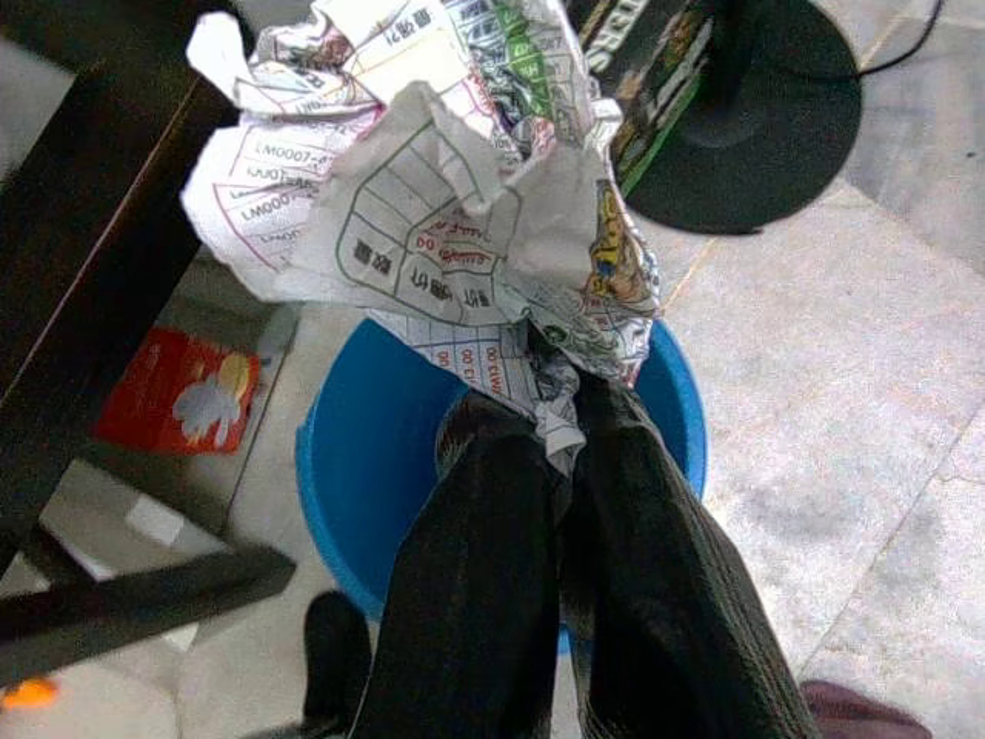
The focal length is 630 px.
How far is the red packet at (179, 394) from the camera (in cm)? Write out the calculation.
Real size ≈ 11.5 cm
Endpoints: (162, 450), (198, 338)
Size in the image = √((198 - 162)² + (450 - 338)²) = 118 px
Distance from the camera = focal length · real size / size in the image = 630 · 11.5 / 118 = 61.4 cm
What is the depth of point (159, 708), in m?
0.681
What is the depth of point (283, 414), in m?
0.706
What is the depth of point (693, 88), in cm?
62.6
